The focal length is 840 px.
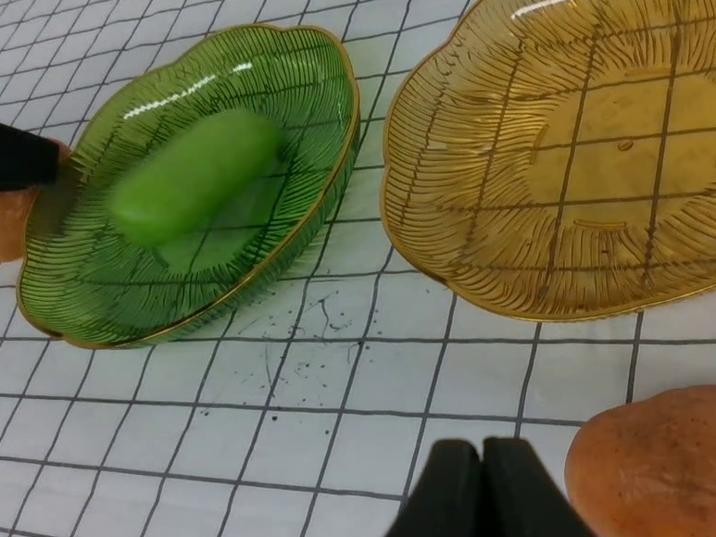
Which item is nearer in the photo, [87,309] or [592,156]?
[592,156]

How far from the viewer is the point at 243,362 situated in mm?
473

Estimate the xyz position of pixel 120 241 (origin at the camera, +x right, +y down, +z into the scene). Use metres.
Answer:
(-0.158, -0.018, 0.590)

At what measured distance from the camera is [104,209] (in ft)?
2.007

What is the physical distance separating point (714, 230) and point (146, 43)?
52.9 centimetres

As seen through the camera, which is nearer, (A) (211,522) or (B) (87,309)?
(A) (211,522)

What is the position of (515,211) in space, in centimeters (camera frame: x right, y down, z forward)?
(8.2, -3.0, 43.4)

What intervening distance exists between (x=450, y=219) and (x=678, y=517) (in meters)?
0.221

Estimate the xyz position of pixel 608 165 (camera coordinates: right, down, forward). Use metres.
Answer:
(0.128, -0.053, 0.421)

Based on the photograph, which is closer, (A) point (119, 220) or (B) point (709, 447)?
(B) point (709, 447)

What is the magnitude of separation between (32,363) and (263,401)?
19.5 centimetres

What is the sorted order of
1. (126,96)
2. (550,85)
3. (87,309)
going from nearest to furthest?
(550,85), (87,309), (126,96)

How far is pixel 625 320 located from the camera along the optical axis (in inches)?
14.44

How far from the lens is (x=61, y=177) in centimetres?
61.0

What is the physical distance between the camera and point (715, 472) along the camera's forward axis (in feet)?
0.832

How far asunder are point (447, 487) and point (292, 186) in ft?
1.445

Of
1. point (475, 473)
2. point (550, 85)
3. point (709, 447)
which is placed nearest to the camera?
point (475, 473)

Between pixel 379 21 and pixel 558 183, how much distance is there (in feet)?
0.748

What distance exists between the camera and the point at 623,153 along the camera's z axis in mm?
420

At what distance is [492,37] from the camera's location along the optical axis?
48.6 cm

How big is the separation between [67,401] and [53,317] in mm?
51

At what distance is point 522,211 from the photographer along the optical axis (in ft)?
1.418

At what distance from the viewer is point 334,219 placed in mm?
501
